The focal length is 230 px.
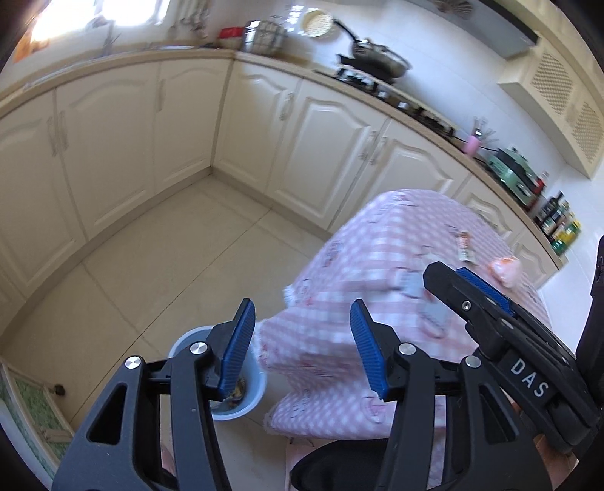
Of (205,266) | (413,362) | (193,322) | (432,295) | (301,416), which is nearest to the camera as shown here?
(413,362)

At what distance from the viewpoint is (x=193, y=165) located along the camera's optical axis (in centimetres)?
115.1

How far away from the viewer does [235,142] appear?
3.752 feet

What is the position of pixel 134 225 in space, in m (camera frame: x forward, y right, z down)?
(0.919, -0.809, -0.098)

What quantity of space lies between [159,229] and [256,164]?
597 mm

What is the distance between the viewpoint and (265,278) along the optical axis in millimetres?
1010

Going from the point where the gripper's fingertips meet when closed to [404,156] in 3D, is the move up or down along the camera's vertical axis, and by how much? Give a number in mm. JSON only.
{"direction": "up", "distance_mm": 396}

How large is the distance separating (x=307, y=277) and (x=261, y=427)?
0.546m

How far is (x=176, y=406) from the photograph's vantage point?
0.048 meters

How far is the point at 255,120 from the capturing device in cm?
101.8

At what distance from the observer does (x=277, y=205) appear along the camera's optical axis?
127.8cm

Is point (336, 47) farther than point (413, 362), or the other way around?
point (336, 47)

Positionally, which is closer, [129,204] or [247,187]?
[129,204]

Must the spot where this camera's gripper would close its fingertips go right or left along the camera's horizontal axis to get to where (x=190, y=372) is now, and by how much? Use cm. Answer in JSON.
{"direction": "left", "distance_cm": 3.6}

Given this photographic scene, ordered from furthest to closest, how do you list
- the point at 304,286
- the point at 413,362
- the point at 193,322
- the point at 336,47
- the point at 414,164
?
1. the point at 336,47
2. the point at 414,164
3. the point at 193,322
4. the point at 304,286
5. the point at 413,362

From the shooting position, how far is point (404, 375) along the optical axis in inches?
2.60

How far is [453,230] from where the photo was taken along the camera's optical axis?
0.344m

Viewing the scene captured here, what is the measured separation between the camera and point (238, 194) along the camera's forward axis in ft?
4.320

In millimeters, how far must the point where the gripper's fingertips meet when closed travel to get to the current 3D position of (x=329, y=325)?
150

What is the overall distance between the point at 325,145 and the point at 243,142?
457 millimetres

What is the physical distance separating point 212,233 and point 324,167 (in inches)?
24.14

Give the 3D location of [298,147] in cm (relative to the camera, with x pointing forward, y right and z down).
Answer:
(101.5, -1.2, -45.5)

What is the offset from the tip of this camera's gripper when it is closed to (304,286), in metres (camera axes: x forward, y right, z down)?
(0.389, 0.006, 0.056)

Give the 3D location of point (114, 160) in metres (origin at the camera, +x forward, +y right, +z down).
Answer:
(0.643, -0.722, -0.330)

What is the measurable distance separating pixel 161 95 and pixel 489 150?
171.4 centimetres

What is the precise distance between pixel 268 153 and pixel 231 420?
115.7 centimetres

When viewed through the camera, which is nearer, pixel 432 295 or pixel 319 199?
pixel 432 295
